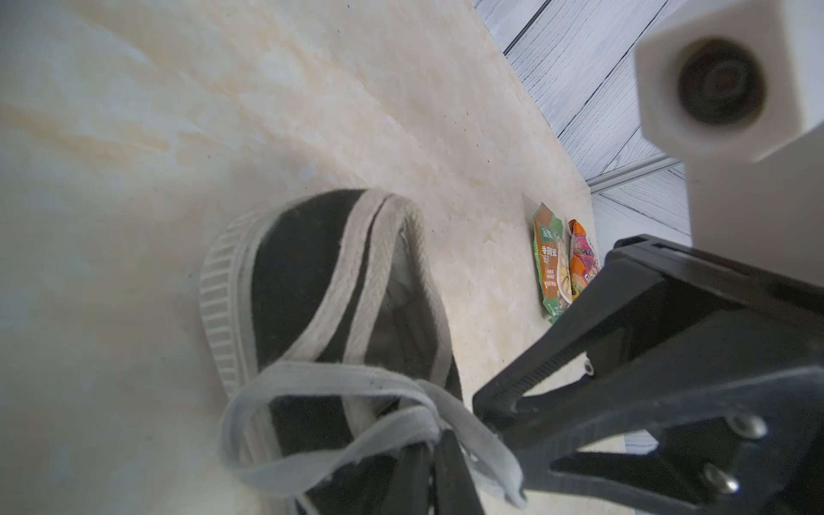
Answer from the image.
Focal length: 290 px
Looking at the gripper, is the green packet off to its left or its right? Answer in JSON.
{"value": "right"}
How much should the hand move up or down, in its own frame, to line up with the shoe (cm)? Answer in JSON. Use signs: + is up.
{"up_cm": 4.4}
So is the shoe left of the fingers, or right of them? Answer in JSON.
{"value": "left"}
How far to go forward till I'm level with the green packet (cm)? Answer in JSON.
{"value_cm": 30.1}
